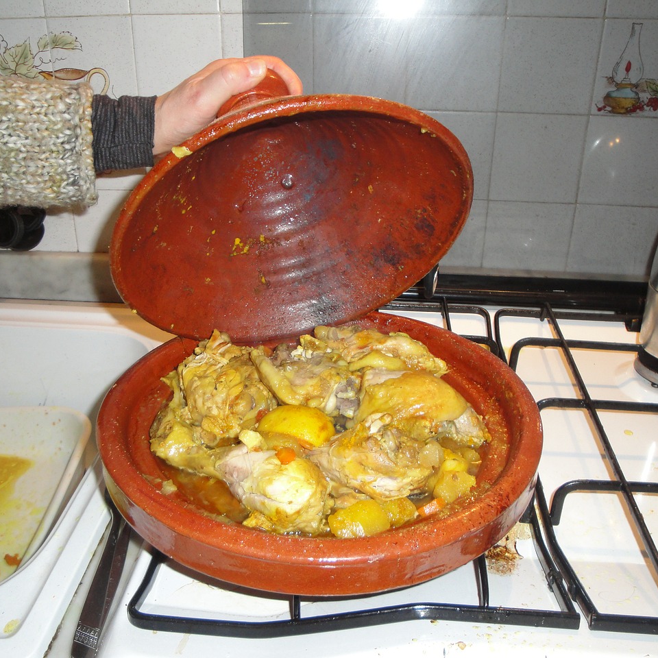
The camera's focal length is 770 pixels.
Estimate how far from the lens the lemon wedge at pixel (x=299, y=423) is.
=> roughly 0.514m
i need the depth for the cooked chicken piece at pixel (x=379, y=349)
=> roughly 0.571m
